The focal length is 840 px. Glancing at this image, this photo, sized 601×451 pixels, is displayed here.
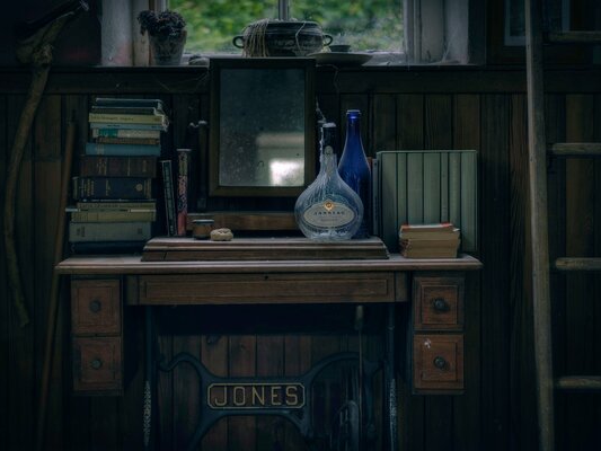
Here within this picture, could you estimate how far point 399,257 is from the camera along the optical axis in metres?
2.43

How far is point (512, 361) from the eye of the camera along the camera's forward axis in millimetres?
2895

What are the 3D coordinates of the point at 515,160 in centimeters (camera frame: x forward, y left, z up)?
(286, -73, 22)

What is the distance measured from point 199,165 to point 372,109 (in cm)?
61

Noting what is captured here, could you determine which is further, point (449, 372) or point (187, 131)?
point (187, 131)

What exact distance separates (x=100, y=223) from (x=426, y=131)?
3.65 feet

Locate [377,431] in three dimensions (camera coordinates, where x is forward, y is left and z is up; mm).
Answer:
(2904, -265, -710)

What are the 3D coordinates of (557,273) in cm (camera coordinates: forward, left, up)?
(258, -79, -15)

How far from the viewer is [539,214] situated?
99.0 inches

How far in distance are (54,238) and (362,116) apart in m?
1.11

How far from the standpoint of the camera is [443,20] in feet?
9.87

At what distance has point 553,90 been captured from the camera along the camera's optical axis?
111 inches

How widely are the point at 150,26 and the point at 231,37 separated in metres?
0.36

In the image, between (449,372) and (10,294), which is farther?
(10,294)

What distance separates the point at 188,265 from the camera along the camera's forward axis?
7.46 ft

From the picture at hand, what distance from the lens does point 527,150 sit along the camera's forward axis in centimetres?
286

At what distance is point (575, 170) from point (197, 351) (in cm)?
143

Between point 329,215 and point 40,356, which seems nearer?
point 329,215

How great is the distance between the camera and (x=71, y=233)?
8.39 ft

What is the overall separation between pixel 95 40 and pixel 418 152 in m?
1.14

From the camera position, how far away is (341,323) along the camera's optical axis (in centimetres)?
254
